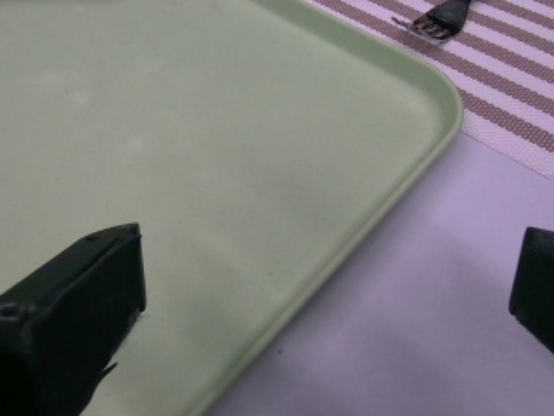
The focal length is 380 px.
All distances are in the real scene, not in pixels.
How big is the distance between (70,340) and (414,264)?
0.115 m

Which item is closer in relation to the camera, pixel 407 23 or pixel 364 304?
pixel 364 304

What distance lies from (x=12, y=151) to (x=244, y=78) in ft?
0.365

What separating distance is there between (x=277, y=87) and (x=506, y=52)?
0.127 meters

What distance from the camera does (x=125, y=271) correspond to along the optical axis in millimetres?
79

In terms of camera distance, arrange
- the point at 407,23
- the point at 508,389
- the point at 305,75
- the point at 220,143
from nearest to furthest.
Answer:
the point at 508,389, the point at 220,143, the point at 305,75, the point at 407,23

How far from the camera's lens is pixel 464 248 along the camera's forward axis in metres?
0.141

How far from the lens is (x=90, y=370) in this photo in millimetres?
68

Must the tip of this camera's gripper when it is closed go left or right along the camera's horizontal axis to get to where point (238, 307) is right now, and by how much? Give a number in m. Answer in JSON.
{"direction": "left", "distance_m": 0.026}

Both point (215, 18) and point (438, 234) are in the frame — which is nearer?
point (438, 234)

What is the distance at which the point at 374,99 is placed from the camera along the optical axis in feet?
0.588

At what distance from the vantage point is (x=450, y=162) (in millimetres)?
163

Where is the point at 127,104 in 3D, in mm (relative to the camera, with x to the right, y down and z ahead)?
(-72, -50, 184)

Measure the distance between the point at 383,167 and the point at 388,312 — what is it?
6.1cm

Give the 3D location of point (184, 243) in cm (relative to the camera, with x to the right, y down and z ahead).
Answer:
(-3.5, 1.3, 14.4)

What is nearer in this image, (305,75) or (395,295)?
(395,295)

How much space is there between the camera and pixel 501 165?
0.527 feet

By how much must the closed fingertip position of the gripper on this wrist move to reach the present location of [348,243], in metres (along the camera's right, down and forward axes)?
(0.014, 0.006, 0.023)

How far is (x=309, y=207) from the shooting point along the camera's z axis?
150mm

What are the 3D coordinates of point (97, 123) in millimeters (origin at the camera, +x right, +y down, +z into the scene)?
(-84, -39, 178)

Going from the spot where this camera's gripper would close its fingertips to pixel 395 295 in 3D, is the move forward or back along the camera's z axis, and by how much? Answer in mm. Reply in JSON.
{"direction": "forward", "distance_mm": 21}

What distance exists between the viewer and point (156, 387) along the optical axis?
11.9cm

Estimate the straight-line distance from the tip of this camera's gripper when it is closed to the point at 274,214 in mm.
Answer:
40

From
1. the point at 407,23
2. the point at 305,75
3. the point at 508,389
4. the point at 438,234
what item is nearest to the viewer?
the point at 508,389

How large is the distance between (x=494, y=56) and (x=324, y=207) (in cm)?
13.6

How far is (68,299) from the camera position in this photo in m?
0.061

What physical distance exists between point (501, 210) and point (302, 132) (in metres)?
0.089
